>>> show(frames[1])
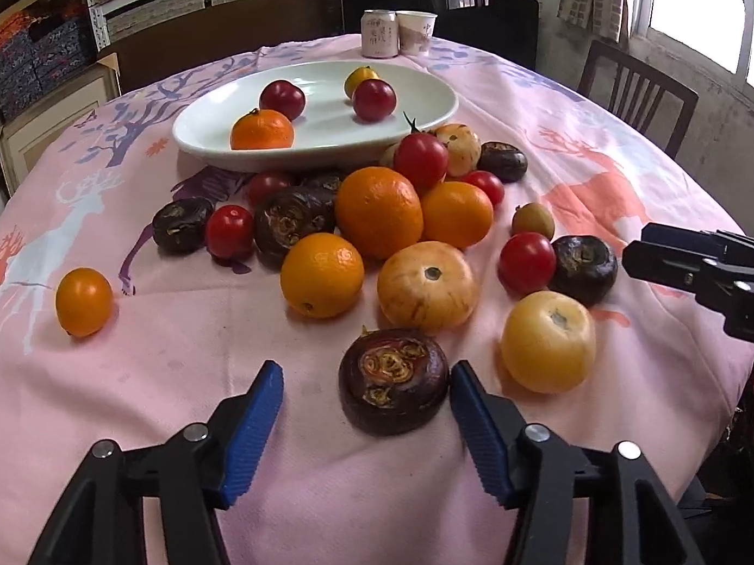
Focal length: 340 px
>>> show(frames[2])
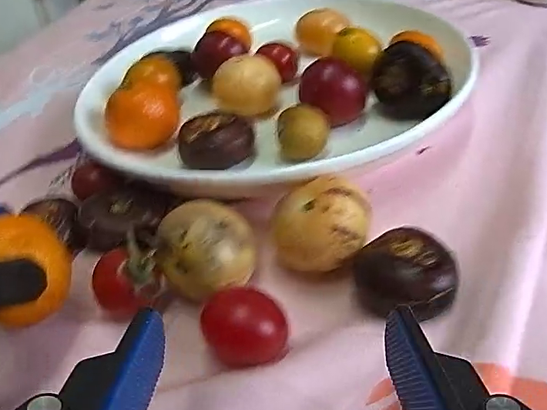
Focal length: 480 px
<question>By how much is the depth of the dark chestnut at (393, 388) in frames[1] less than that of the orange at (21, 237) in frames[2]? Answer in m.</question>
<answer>0.053 metres</answer>
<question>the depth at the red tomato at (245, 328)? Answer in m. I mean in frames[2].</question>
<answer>0.155 metres</answer>
